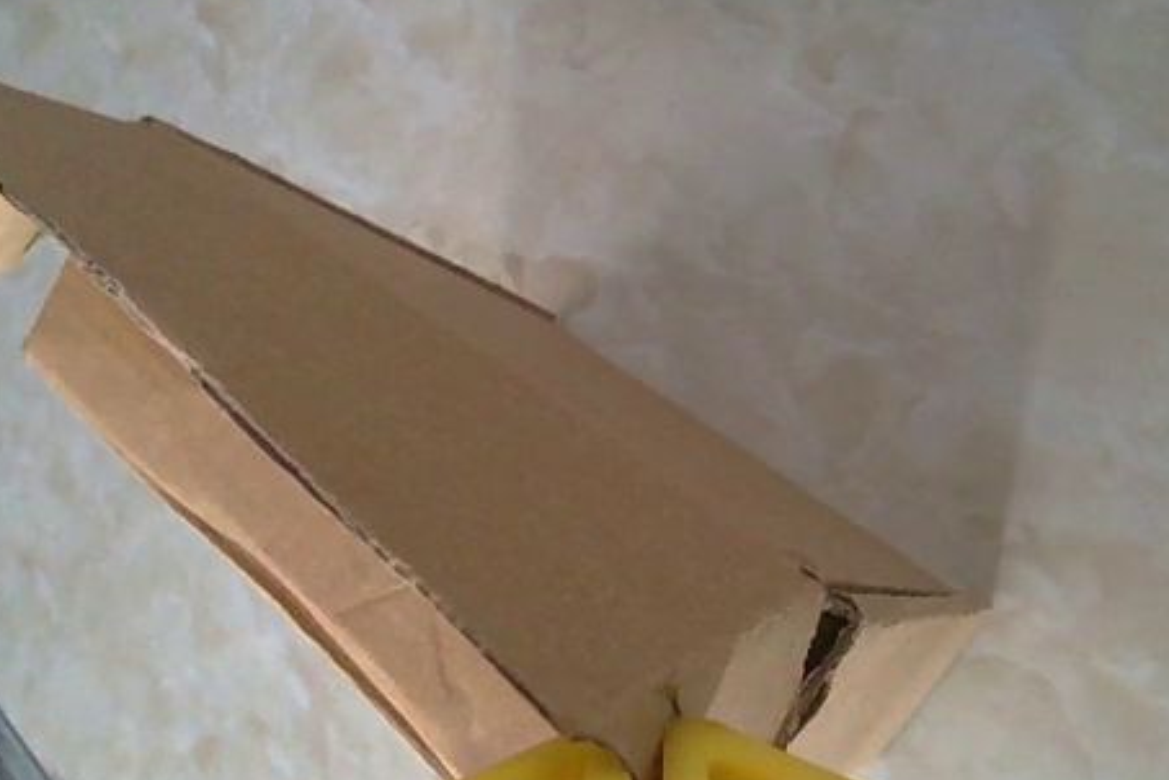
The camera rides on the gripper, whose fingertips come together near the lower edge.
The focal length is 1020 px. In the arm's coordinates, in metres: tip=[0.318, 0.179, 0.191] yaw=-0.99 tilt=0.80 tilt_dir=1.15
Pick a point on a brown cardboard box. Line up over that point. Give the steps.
Brown cardboard box: at (514, 541)
Spot straight below the gripper: (1003, 663)
Gap right in the picture: about -0.011 m
Gap up in the picture: about 0.022 m
Picture right, in the arm's axes = (cos(yaw), sin(yaw)) = (cos(-0.99), sin(-0.99)) = (0.549, -0.836)
Picture up, in the arm's axes = (-sin(yaw), cos(yaw)) = (0.836, 0.549)
Move = gap right * picture right + gap up * picture up = -0.011 * (0.549, -0.836) + 0.022 * (0.836, 0.549) = (0.012, 0.021) m
New position = tip + move = (0.318, 0.179) + (0.012, 0.021) = (0.330, 0.200) m
Length of the move = sqrt(0.012^2 + 0.021^2) = 0.024 m
Lined up already (within 0.02 m)? 0.024 >= 0.02, so no
